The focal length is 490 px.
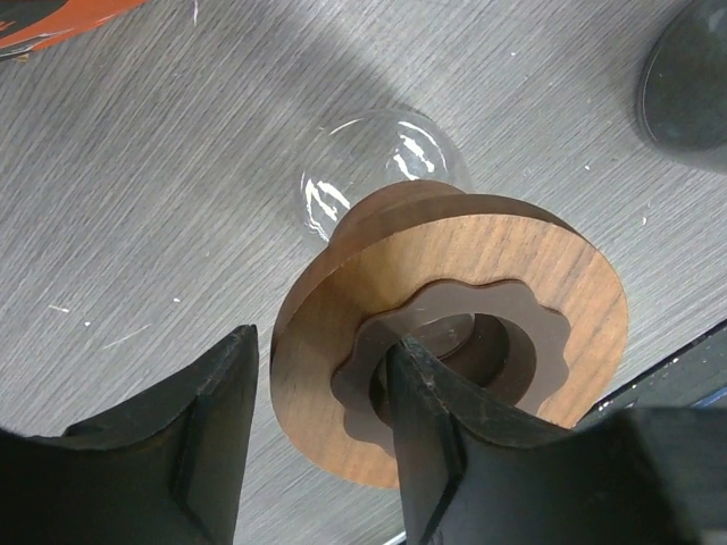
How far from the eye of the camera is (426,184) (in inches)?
6.93

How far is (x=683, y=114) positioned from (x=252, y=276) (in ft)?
0.79

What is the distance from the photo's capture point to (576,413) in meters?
0.15

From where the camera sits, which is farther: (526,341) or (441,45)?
(441,45)

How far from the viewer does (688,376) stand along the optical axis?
1.240ft

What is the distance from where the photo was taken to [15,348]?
0.28 meters

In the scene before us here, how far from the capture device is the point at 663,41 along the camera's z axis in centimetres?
24.3

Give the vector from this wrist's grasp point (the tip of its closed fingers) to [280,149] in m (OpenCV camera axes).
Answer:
(-0.028, -0.080, 0.094)

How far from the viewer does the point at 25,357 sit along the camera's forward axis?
0.930ft

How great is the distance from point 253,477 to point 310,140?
26.5cm

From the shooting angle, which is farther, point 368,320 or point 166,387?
point 368,320

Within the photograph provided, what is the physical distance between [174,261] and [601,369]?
0.21 m

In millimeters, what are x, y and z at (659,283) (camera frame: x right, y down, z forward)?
(189, 7, 328)

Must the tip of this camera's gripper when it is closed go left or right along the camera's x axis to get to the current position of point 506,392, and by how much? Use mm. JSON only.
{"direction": "right", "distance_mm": 56}

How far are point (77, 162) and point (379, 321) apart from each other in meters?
0.19

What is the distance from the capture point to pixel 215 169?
0.796 feet

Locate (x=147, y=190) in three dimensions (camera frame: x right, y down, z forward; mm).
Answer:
(-110, -42, 242)

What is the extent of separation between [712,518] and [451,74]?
9.23 inches

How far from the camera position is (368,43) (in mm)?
224

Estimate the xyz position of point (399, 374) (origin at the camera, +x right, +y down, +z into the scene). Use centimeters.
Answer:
(0.8, 2.4, 11.6)

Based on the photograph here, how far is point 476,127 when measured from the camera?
0.831 ft

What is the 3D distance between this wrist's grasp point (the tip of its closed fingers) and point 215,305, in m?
0.15

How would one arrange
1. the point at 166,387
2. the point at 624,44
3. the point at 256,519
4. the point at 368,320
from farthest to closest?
1. the point at 256,519
2. the point at 624,44
3. the point at 368,320
4. the point at 166,387

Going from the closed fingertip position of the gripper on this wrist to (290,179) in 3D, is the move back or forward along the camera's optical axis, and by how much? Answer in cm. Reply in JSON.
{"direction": "forward", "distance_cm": 10.3}

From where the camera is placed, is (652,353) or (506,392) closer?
(506,392)

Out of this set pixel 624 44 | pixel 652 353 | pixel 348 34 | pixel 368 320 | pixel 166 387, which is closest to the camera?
pixel 166 387

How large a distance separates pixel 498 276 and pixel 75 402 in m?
0.30
